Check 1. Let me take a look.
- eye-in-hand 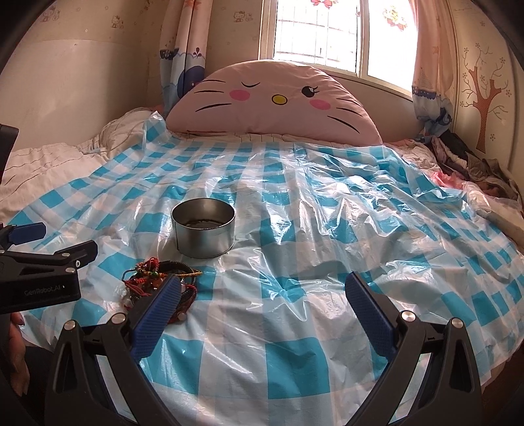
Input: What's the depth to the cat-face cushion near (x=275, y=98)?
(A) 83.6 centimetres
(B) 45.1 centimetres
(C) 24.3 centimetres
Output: A
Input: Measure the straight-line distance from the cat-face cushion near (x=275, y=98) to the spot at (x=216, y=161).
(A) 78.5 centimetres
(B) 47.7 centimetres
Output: B
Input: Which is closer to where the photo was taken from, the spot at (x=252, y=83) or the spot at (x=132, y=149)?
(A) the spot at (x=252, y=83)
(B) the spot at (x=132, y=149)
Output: B
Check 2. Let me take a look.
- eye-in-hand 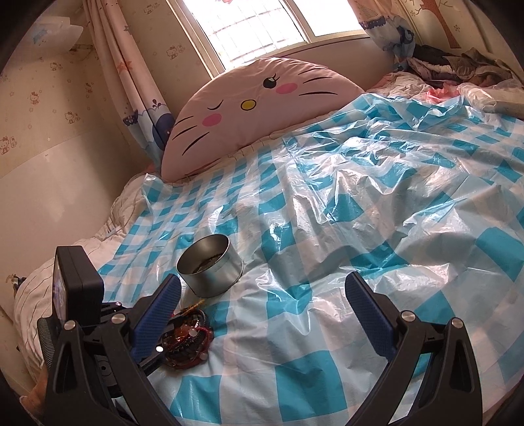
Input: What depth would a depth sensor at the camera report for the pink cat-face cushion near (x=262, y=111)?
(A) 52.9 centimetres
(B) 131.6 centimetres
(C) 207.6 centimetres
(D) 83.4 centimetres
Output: D
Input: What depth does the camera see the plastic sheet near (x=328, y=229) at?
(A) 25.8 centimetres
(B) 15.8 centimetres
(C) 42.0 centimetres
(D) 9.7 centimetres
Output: A
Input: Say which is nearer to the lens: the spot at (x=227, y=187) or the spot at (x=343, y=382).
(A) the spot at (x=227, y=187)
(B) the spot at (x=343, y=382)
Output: B
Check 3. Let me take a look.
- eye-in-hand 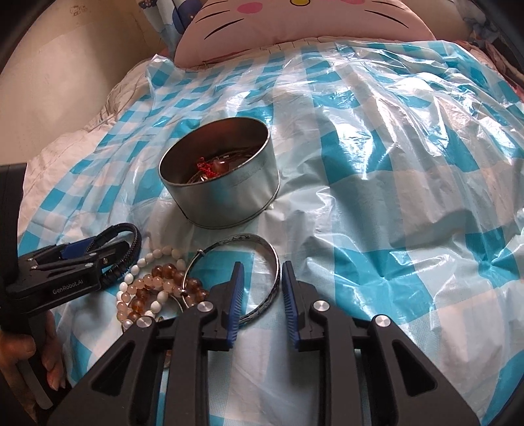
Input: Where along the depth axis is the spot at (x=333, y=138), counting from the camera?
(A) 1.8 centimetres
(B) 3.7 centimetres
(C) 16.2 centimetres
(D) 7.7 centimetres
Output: C
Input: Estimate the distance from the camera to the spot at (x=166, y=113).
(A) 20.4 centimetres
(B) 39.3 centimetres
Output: B
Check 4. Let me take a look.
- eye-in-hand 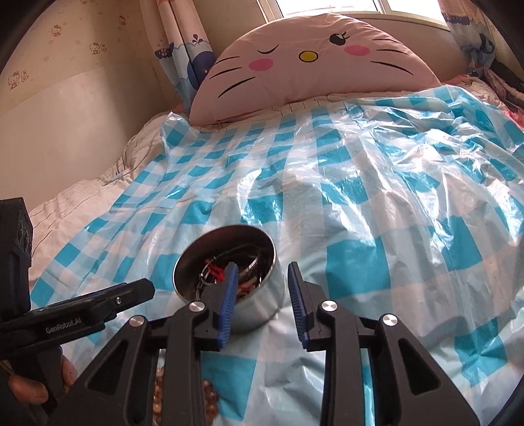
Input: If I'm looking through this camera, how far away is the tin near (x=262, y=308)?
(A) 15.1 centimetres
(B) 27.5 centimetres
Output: A
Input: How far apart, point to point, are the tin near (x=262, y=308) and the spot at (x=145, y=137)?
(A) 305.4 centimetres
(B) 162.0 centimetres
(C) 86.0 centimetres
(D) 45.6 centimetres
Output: C
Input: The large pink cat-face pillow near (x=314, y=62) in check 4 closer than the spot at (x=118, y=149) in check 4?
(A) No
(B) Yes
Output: B
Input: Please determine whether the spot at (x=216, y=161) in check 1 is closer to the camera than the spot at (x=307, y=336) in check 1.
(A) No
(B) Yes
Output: A
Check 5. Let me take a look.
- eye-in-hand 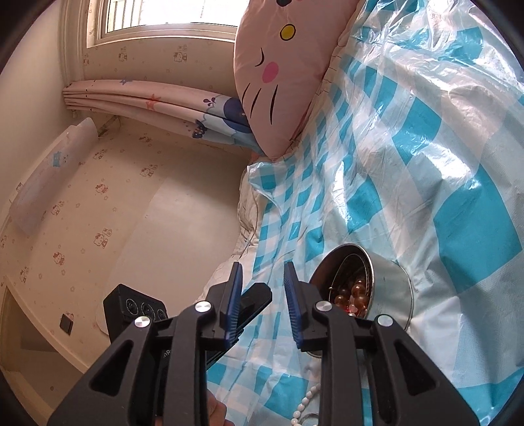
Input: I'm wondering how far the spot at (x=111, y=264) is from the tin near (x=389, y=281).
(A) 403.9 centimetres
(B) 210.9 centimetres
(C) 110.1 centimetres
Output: C
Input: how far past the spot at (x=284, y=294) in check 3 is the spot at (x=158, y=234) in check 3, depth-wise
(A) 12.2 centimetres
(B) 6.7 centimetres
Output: B
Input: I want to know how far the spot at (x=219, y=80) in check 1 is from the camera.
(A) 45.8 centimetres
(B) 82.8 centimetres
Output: B
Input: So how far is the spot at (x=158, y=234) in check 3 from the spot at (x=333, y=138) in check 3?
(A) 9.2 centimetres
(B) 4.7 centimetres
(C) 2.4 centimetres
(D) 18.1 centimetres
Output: D
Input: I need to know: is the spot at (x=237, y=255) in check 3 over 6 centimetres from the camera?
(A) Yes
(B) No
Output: A
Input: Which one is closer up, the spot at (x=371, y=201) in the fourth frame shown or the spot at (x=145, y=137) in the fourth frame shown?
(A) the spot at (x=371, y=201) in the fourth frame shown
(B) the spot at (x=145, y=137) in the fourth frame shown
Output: A
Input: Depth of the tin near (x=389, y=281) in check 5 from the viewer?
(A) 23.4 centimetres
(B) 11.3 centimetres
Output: B
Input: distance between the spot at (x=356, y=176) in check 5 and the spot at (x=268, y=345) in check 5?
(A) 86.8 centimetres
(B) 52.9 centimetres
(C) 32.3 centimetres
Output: C
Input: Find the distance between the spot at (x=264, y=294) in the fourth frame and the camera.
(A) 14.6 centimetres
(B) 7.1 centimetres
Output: A
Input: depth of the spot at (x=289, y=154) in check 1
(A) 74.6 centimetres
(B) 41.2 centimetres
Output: A
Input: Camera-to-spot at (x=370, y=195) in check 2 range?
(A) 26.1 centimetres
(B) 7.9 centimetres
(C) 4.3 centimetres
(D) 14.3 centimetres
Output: A
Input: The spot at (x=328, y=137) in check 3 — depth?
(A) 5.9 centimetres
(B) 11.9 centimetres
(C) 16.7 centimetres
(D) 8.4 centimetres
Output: C
